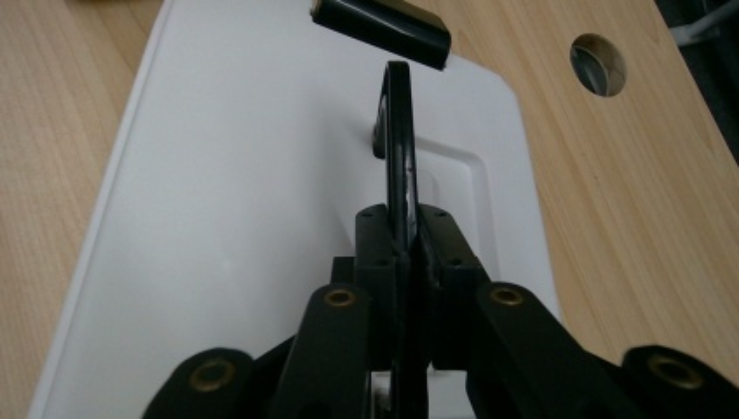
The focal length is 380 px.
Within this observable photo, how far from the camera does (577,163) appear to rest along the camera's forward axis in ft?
0.83

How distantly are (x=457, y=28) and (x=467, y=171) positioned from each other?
0.10 metres

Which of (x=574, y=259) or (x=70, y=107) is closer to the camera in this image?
(x=70, y=107)

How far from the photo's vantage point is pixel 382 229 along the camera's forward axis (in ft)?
0.31

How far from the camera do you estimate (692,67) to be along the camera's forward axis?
50.07 inches

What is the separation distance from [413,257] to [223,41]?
16.1 cm

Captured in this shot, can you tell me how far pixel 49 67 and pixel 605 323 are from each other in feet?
1.10

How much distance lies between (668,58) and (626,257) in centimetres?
17.1

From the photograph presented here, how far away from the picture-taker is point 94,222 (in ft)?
0.51

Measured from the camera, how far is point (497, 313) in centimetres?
6.8

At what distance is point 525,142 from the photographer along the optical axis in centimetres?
24.2

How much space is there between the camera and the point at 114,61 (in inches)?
7.35

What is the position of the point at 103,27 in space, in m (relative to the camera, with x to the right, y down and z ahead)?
(-0.133, -0.091, 0.188)

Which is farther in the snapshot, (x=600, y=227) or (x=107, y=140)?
(x=600, y=227)

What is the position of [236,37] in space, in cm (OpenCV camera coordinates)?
(-6.8, -8.8, 19.4)

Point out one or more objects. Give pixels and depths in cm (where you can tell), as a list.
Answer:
- thin black handle [398, 131]: 11.2 cm
- black clip [380, 28]

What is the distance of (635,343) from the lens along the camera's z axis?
241mm

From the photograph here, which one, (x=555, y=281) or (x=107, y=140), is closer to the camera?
(x=107, y=140)
